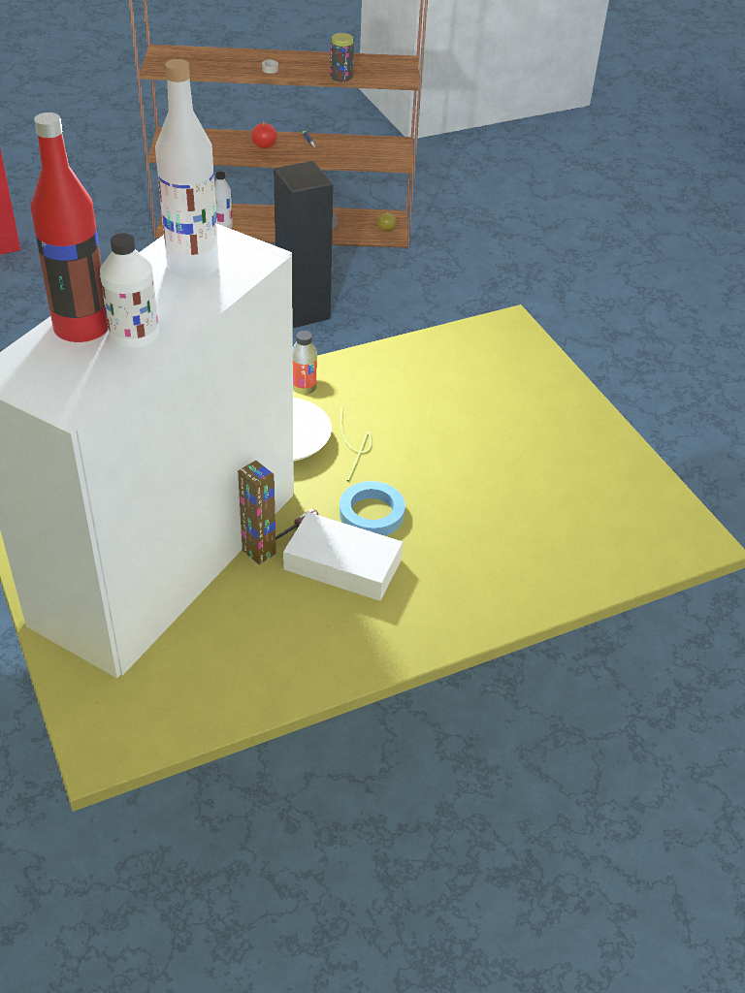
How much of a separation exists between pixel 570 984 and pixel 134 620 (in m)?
1.078

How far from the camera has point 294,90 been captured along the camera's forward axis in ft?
15.061

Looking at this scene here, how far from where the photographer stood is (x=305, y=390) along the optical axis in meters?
2.271

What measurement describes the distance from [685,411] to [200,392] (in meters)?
1.996

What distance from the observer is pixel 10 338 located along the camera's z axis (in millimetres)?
3401

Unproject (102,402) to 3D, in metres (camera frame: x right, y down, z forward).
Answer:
(-0.342, -0.119, 1.472)

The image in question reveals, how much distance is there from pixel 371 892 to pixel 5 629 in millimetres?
1036

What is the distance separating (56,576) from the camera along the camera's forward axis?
1.682 m

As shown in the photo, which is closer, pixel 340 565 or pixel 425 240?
pixel 340 565

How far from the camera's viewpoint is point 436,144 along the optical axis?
170.39 inches

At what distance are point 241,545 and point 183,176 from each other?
0.660m

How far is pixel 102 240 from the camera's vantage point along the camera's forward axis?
378.7 centimetres

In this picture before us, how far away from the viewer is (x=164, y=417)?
159.5 cm

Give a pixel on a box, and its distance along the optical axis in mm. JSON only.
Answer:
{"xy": [257, 511], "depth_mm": 1868}

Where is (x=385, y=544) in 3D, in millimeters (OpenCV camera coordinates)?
(22, 80, 1941)

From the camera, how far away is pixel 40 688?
1.765 meters

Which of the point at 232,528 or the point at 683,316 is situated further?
the point at 683,316

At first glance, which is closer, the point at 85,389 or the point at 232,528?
the point at 85,389
